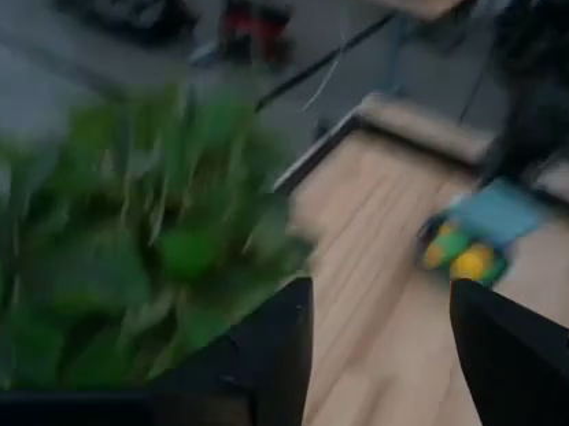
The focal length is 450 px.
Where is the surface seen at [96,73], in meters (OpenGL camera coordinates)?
(-1.097, 0.827, -2.809)

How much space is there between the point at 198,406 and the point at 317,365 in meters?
0.596

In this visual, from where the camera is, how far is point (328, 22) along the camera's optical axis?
11.821ft

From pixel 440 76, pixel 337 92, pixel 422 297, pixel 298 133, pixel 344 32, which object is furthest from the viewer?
pixel 344 32

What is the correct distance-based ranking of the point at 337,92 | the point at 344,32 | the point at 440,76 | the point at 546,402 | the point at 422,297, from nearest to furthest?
the point at 546,402, the point at 422,297, the point at 337,92, the point at 440,76, the point at 344,32

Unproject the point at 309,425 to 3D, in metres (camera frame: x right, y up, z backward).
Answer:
(0.032, -0.265, -0.546)

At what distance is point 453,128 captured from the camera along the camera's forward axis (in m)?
1.092

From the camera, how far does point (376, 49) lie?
332.8 cm

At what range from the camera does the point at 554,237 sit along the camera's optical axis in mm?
822

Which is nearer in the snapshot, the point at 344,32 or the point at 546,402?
the point at 546,402

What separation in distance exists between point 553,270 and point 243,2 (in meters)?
2.713

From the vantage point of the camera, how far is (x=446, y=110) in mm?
2803

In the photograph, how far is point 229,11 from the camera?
2.938 m

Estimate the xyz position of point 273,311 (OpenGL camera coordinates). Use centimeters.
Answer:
(-0.2, -1.9, -8.6)

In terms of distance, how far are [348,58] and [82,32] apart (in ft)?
5.913

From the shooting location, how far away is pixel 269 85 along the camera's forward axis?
284.9 cm

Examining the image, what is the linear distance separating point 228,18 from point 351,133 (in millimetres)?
2262

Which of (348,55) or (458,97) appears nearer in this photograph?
(458,97)

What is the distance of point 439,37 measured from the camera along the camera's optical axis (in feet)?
11.853

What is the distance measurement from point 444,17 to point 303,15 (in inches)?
73.42

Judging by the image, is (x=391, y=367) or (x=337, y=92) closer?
(x=391, y=367)

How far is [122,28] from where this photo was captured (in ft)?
10.237

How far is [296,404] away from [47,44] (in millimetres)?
3439
